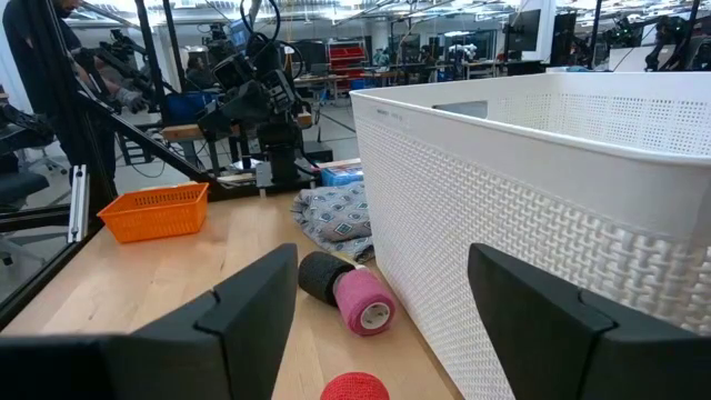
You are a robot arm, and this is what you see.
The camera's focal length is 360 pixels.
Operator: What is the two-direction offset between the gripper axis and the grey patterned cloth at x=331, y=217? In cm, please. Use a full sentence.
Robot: In the gripper's own frame, pointing the fingers straight at the grey patterned cloth at x=331, y=217 calls for a shift of 4.4 centimetres to the left and 14.4 centimetres down.
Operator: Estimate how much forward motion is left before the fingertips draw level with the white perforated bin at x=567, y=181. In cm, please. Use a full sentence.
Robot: The white perforated bin lies ahead of the gripper tips, along the gripper axis, by 2.9 centimetres.
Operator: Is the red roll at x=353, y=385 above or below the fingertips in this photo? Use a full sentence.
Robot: The red roll at x=353, y=385 appears below the fingertips in the photo.
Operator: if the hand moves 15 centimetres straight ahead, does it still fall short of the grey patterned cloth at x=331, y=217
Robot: Yes
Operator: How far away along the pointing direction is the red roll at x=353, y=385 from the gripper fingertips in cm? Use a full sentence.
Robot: The along-axis distance from the fingertips to the red roll at x=353, y=385 works out to 8.5 centimetres.
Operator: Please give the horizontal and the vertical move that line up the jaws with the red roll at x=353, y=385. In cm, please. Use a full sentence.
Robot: The gripper is lined up with the red roll at x=353, y=385 once it moves 1.2 centimetres to the left and 14.3 centimetres down.
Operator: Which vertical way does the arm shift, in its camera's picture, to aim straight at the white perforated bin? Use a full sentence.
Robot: To point straight at the white perforated bin, the robot's hand shifts in its camera picture up.
